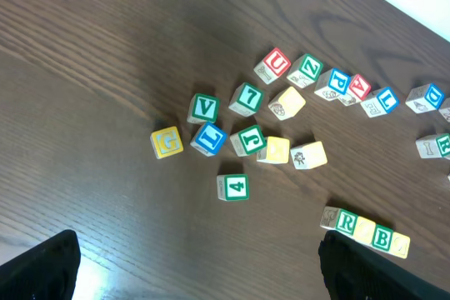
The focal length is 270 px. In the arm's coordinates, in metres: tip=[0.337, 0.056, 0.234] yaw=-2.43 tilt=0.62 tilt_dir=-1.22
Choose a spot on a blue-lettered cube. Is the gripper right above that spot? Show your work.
Blue-lettered cube: at (207, 142)
Going straight down, the gripper lands at: (148, 200)
Gap right in the picture ≈ 0.064 m
Gap up in the picture ≈ 0.070 m
Picture right, in the arm's axes = (cos(yaw), sin(yaw)) = (cos(-2.43), sin(-2.43)) = (-0.757, -0.653)
Picture up, in the arm's axes = (-sin(yaw), cos(yaw)) = (0.653, -0.757)
Move = gap right · picture right + gap up · picture up = 0.064 · (-0.757, -0.653) + 0.070 · (0.653, -0.757) = (-0.003, -0.095) m
Goal = tip + move = (0.337, 0.056) + (-0.003, -0.095) = (0.334, -0.039) m
Distance to move = √((-0.003)² + (-0.095)²) = 0.095 m
Lined up (within 0.02 m)? 0.095 ≥ 0.02, so no
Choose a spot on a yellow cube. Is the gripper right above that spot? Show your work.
Yellow cube: at (272, 154)
Going straight down, the gripper lands at: (148, 200)
Gap right in the picture ≈ 0.149 m
Gap up in the picture ≈ 0.058 m
Picture right, in the arm's axes = (cos(yaw), sin(yaw)) = (cos(-2.43), sin(-2.43)) = (-0.757, -0.653)
Picture up, in the arm's axes = (-sin(yaw), cos(yaw)) = (0.653, -0.757)
Move = gap right · picture right + gap up · picture up = 0.149 · (-0.757, -0.653) + 0.058 · (0.653, -0.757) = (-0.075, -0.141) m
Goal = tip + move = (0.337, 0.056) + (-0.075, -0.141) = (0.262, -0.085) m
Distance to move = √((-0.075)² + (-0.141)²) = 0.160 m
Lined up (within 0.02 m)? 0.160 ≥ 0.02, so no
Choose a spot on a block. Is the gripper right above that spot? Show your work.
Block: at (287, 103)
Going straight down, the gripper lands at: (148, 200)
Gap right in the picture ≈ 0.171 m
Gap up in the picture ≈ 0.125 m
Picture right, in the arm's axes = (cos(yaw), sin(yaw)) = (cos(-2.43), sin(-2.43)) = (-0.757, -0.653)
Picture up, in the arm's axes = (-sin(yaw), cos(yaw)) = (0.653, -0.757)
Move = gap right · picture right + gap up · picture up = 0.171 · (-0.757, -0.653) + 0.125 · (0.653, -0.757) = (-0.048, -0.206) m
Goal = tip + move = (0.337, 0.056) + (-0.048, -0.206) = (0.289, -0.150) m
Distance to move = √((-0.048)² + (-0.206)²) = 0.212 m
Lined up (within 0.02 m)? 0.212 ≥ 0.02, so no
